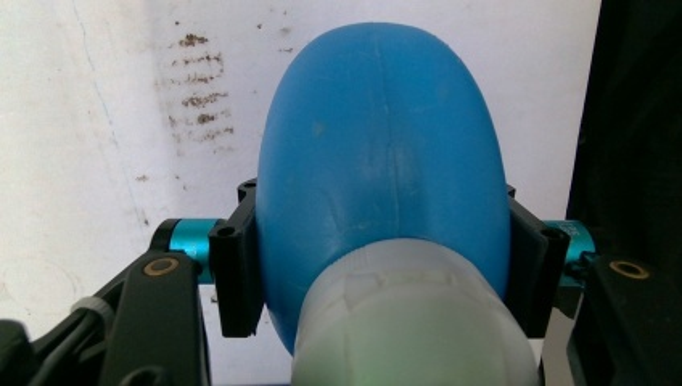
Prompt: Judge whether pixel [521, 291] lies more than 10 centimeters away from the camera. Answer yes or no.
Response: No

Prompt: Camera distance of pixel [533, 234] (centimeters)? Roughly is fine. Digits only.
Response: 8

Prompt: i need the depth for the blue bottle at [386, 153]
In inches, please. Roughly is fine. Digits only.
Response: 3

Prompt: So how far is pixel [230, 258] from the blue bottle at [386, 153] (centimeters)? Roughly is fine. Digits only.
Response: 4

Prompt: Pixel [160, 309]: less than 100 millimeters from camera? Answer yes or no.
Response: Yes

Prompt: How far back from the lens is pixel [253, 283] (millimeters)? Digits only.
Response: 87

